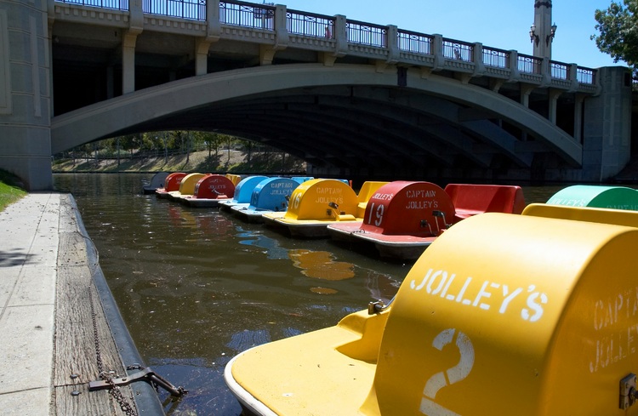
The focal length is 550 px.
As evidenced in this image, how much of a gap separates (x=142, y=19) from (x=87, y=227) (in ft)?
35.1

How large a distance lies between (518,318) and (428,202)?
9.07 m

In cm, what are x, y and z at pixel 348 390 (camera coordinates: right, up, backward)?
(19, -117, -350)

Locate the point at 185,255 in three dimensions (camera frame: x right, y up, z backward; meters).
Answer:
(-2.64, -0.94, -10.81)

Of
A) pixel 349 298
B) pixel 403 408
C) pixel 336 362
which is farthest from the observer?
pixel 349 298

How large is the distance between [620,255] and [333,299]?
5017 mm

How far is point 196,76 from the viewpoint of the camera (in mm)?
25062

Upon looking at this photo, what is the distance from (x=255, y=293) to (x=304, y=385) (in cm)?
426

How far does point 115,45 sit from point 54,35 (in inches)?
102

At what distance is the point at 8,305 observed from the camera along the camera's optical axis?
5.20 metres

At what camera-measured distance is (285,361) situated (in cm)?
399

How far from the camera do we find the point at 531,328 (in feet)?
7.95

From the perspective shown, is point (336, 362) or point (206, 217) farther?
point (206, 217)

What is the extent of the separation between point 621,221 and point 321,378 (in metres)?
2.39

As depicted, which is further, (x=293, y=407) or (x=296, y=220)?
(x=296, y=220)

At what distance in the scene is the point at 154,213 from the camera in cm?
1947

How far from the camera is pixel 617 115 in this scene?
40.8m

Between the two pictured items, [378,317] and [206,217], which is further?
[206,217]

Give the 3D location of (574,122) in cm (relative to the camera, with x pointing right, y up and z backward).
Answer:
(1977, 658, -4225)

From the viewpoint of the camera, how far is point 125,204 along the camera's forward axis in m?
23.6

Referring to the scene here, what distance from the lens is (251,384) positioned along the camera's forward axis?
3.60m

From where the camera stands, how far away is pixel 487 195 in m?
13.1

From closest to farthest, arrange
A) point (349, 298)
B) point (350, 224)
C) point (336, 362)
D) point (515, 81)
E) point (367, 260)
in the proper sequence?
point (336, 362) < point (349, 298) < point (367, 260) < point (350, 224) < point (515, 81)
